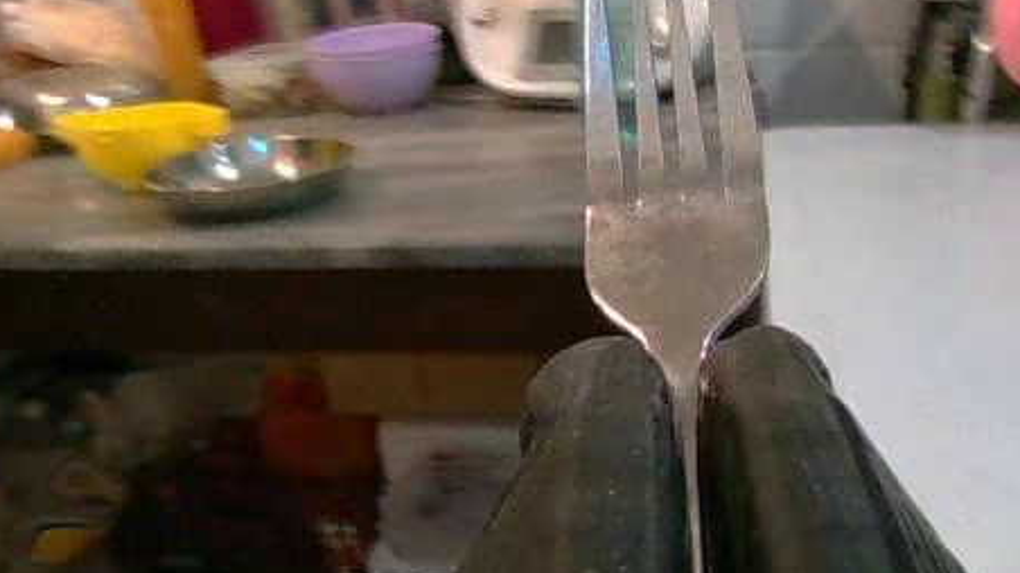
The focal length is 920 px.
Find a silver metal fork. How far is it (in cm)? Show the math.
Pixel: (675, 226)
Endpoints: (592, 293), (755, 291)
Size in pixels = √((755 − 592)² + (293 − 291)²) = 163 px
Physical size ≈ 2.0 cm
Distance from the camera = focal length × physical size / size in pixels = 920 × 2.0 / 163 = 11.3 cm
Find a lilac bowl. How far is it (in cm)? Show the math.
Pixel: (380, 68)
Endpoints: (315, 75), (438, 62)
Size in pixels = √((438 − 315)² + (75 − 62)²) = 124 px
Physical size ≈ 12.8 cm
Distance from the camera = focal length × physical size / size in pixels = 920 × 12.8 / 124 = 95.0 cm
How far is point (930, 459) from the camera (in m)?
0.340
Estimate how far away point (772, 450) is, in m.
0.070
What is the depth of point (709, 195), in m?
0.121
